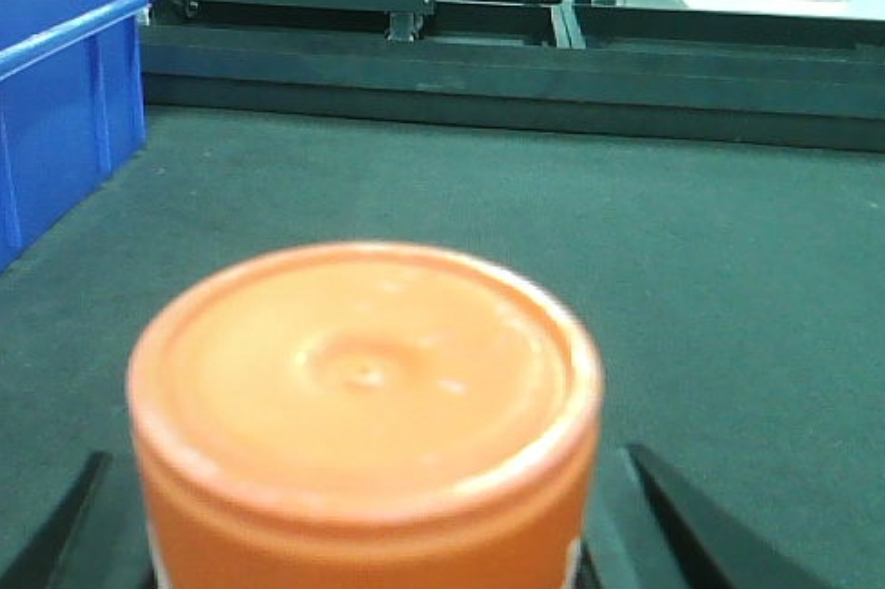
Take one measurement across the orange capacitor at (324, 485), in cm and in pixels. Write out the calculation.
Actual span ≈ 4.2 cm
Edge pixels: (142, 485), (588, 485)
Span in pixels = 588 - 142 = 446 px
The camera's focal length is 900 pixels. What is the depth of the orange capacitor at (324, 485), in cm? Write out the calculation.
Depth = focal length · actual span / span in pixels = 900 · 4.2 / 446 = 8.5 cm
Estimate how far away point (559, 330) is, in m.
0.094
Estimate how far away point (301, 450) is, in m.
0.080
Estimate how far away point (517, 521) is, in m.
0.080
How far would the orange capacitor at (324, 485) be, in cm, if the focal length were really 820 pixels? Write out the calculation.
Depth = focal length · actual span / span in pixels = 820 · 4.2 / 446 = 7.7 cm
